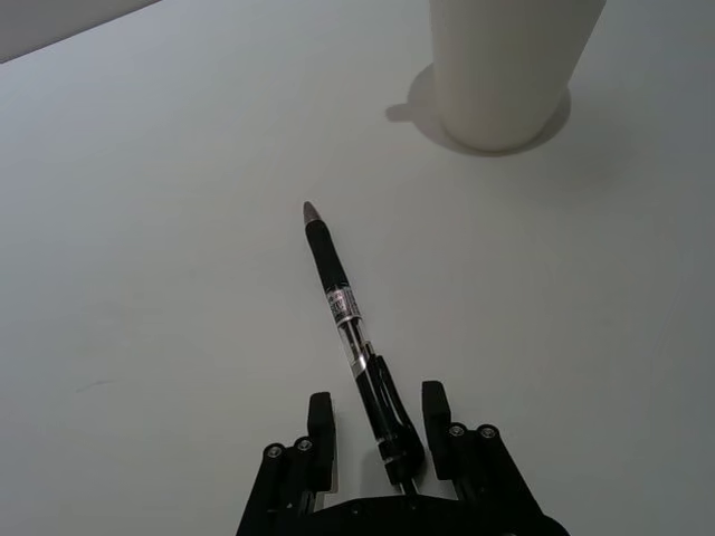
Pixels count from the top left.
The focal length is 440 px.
Checking the spot at pixel 346,430 against the spot at pixel 686,165, the farther from the camera turns out to be the spot at pixel 686,165.
The z-distance from the camera to the pen holder at 507,67 is 18.8cm.
The estimated depth of the spot at pixel 446,346 from the camera is 18.7cm.
The spot at pixel 609,155 appears at a camera distance of 22.3cm.
The pen holder at 507,67 and the spot at pixel 446,346 sit about 12.3cm from each other.
The depth of the spot at pixel 635,147 is 22.3cm.
In this image, the spot at pixel 152,154 is behind the spot at pixel 232,262 by roughly 3.2cm.
